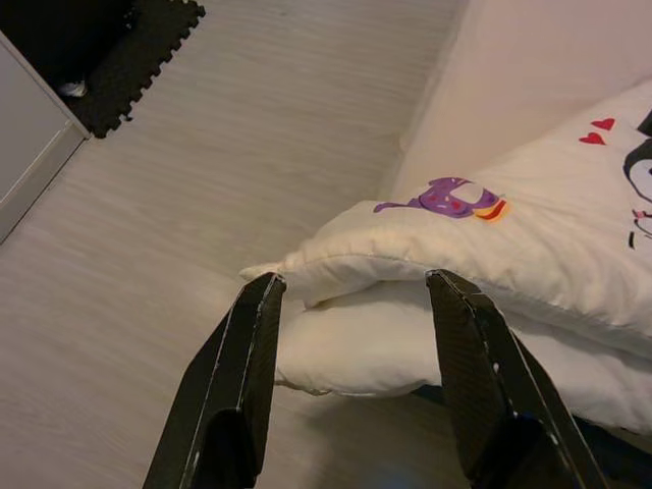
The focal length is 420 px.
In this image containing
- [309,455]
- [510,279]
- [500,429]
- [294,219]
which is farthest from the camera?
[294,219]

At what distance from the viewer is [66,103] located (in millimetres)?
1175

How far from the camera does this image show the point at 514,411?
67 millimetres

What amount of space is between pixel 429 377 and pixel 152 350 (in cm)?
72.3

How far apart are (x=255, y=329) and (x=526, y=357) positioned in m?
0.050

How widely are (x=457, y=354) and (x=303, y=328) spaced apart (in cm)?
28.9

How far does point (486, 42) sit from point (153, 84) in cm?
98.0

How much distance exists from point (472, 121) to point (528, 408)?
21.11 inches

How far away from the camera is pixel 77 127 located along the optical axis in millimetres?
1102

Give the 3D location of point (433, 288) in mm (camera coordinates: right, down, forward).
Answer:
(28, 11, 113)

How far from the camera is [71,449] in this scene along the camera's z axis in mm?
820

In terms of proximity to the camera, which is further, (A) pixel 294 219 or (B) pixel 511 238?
(A) pixel 294 219

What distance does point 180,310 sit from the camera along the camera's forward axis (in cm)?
89.8

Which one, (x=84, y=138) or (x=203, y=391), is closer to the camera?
(x=203, y=391)

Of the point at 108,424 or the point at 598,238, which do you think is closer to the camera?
the point at 598,238

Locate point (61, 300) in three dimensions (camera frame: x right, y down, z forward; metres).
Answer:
(-0.601, 0.120, 0.937)

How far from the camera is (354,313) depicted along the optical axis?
36.0 centimetres

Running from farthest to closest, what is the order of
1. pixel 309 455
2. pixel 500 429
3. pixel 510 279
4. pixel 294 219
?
1. pixel 294 219
2. pixel 309 455
3. pixel 510 279
4. pixel 500 429

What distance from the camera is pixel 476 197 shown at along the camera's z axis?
346 millimetres

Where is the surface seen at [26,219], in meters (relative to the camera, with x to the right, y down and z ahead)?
(-0.755, -0.068, 1.040)

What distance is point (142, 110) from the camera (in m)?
1.173

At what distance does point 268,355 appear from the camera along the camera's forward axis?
0.291 feet

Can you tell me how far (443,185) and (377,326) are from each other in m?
0.142
